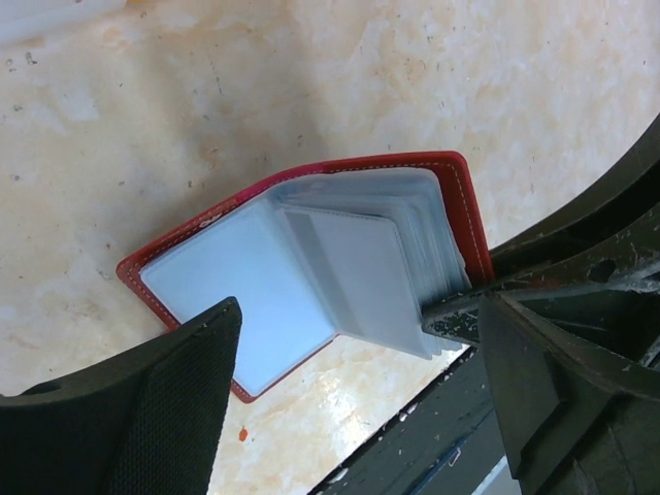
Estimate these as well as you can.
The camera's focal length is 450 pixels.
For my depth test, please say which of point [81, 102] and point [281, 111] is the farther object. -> Point [281, 111] lies farther out.
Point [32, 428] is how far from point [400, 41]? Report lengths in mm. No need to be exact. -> Looks like 267 millimeters.
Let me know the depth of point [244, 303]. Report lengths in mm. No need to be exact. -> That's 206 millimeters.
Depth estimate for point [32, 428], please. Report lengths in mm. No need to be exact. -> Estimated at 56 millimeters.
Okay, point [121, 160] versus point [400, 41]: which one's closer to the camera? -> Point [121, 160], I think.
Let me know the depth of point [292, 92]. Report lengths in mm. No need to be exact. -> That's 233 millimeters.
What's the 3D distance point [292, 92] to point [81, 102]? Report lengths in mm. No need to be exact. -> 96 millimeters or so.
